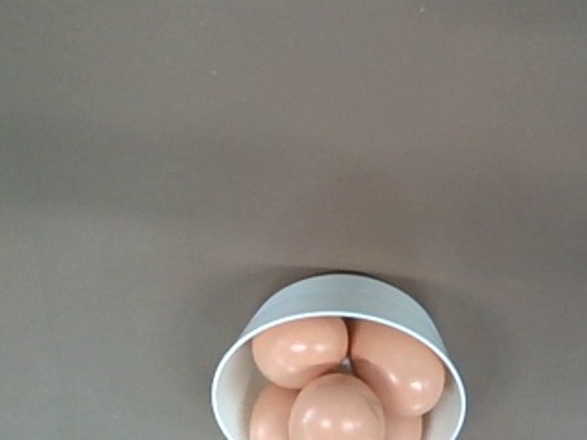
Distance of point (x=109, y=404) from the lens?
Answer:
About 16 inches.
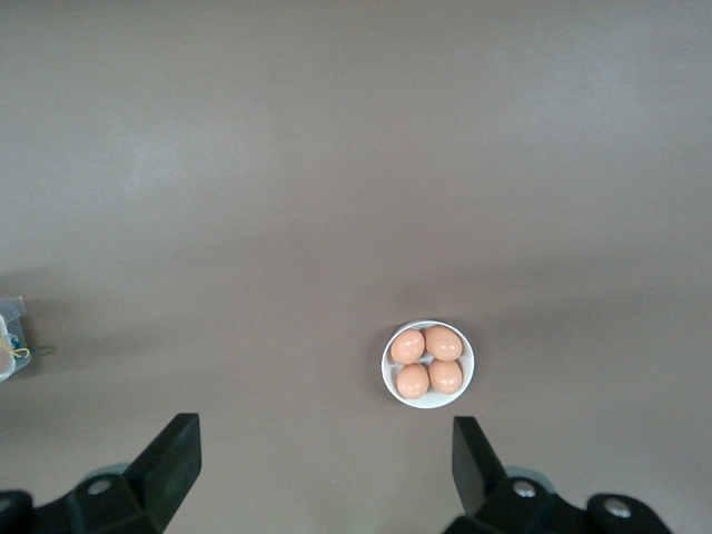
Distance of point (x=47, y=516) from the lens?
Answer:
About 4 inches.
